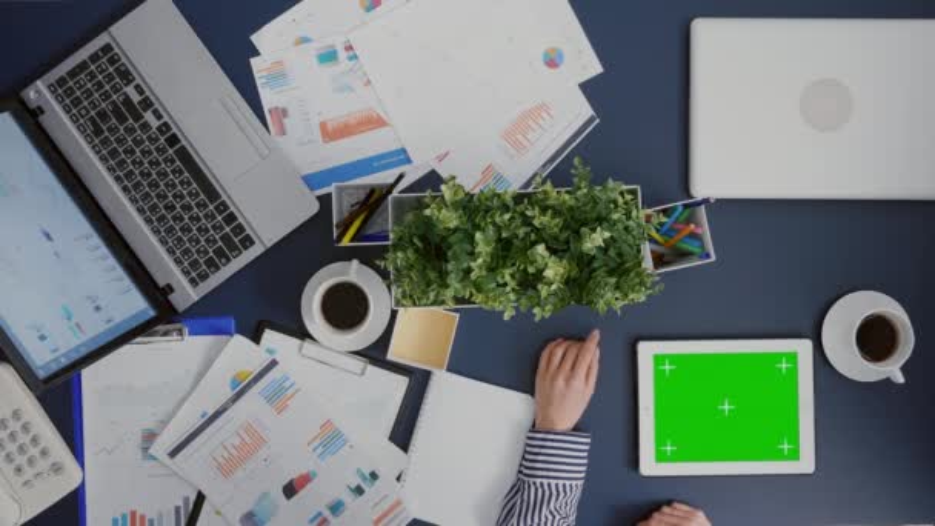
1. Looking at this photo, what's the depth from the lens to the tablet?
1.41 metres
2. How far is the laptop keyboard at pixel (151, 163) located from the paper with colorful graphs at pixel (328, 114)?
0.24 metres
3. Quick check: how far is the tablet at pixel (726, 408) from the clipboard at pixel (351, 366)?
0.52 metres
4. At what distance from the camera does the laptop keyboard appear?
1.36 metres
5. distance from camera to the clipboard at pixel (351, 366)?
1.41 metres
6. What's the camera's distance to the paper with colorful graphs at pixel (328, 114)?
1.40 metres
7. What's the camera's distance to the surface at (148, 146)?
1.36 metres
